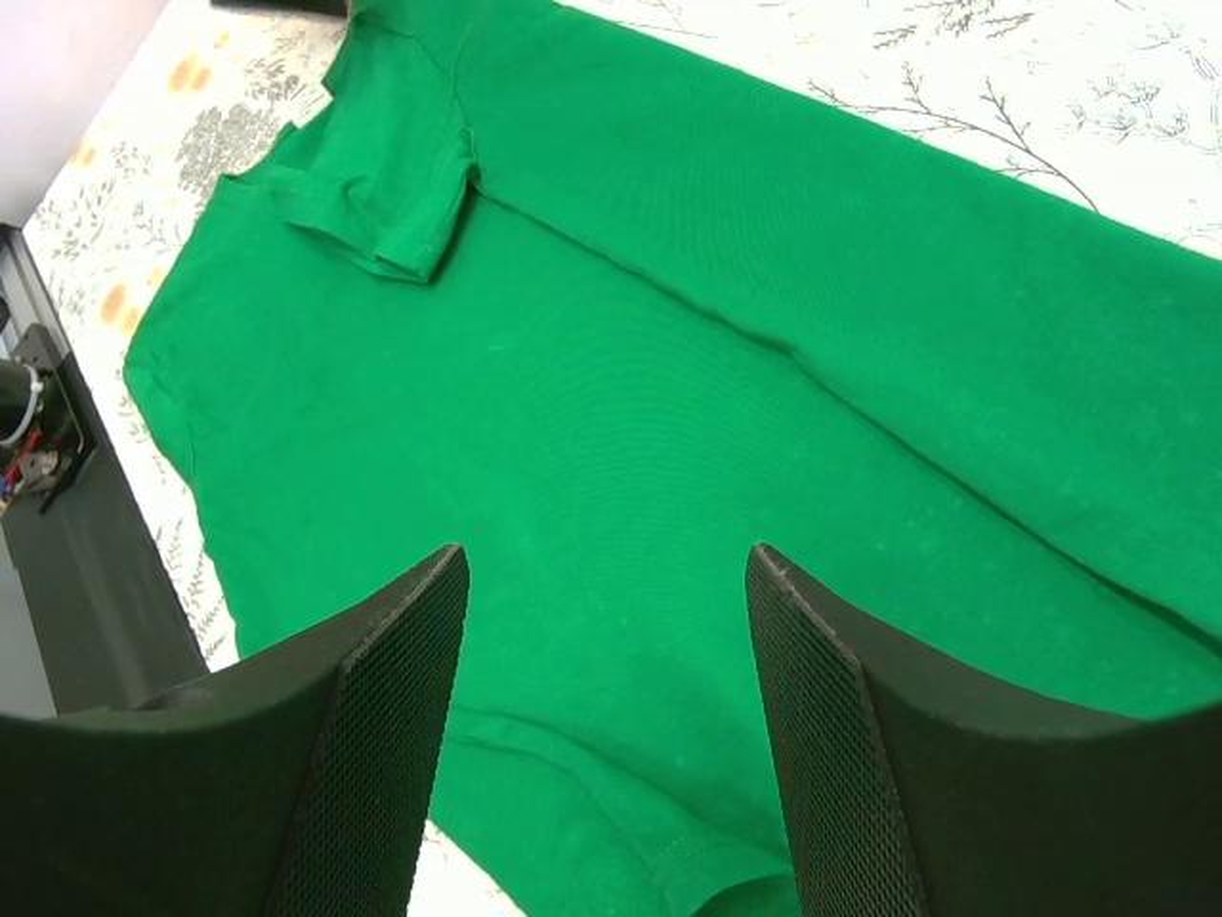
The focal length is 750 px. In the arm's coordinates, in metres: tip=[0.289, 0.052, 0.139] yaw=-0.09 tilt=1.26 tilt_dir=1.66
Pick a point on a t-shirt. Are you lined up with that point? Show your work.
T-shirt: at (579, 304)
Spot straight below the gripper: (788, 631)
Error right in the image ~ -0.085 m
Error up in the image ~ 0.149 m
Image right, in the arm's axes = (cos(yaw), sin(yaw)) = (cos(-0.09), sin(-0.09)) = (0.996, -0.090)
Image up, in the arm's axes = (-sin(yaw), cos(yaw)) = (0.090, 0.996)
Move = error right * image right + error up * image up = -0.085 * (0.996, -0.090) + 0.149 * (0.090, 0.996) = (-0.071, 0.156) m
Goal = tip + move = (0.289, 0.052) + (-0.071, 0.156) = (0.218, 0.208) m
Distance to move = sqrt((-0.071)**2 + 0.156**2) = 0.171 m
Lined up (within 0.02 m)? 0.171 >= 0.02, so no
